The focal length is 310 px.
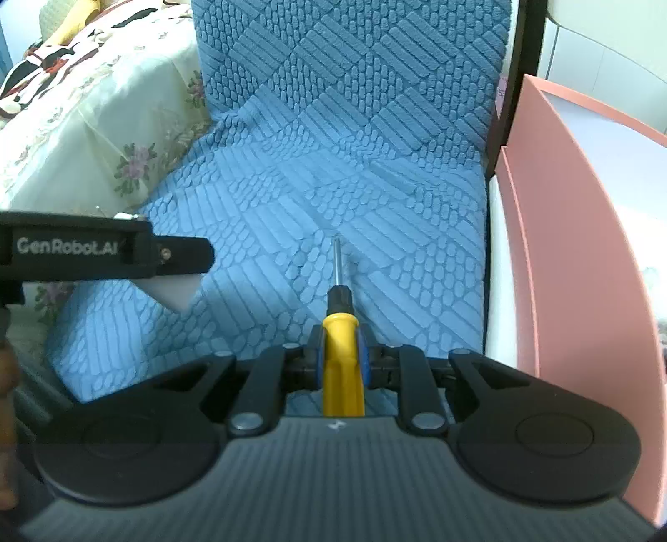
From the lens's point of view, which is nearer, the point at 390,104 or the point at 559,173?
the point at 559,173

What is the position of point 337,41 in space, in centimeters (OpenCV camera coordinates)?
(0.1, -22.9, 26.9)

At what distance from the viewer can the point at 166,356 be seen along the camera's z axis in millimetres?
194

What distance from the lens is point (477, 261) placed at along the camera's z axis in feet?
0.775

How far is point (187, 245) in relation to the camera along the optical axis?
12.6 centimetres

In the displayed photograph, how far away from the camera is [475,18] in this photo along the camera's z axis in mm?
201

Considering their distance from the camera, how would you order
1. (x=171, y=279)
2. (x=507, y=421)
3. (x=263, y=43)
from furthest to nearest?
(x=263, y=43) > (x=171, y=279) > (x=507, y=421)

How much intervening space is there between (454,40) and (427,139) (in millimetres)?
117

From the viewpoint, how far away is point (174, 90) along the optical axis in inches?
12.48

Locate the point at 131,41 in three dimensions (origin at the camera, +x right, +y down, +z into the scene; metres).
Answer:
(-0.301, -0.316, 0.289)

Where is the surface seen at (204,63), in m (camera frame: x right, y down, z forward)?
(-0.172, -0.249, 0.314)

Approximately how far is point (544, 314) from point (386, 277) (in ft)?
0.389

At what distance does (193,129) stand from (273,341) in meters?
0.332

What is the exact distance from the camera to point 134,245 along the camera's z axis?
0.278 feet

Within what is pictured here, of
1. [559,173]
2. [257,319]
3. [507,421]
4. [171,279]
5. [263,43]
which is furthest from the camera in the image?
[263,43]

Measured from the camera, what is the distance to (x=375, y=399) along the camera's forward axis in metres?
0.161

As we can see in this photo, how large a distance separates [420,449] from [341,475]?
0.015 m

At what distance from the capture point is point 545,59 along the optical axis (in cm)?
78.2

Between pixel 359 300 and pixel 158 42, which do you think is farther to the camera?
pixel 158 42

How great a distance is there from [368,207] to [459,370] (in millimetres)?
215

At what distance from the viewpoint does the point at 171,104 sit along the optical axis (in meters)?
0.321

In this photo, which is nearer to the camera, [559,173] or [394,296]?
[559,173]

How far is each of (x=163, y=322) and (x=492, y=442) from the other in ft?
0.781
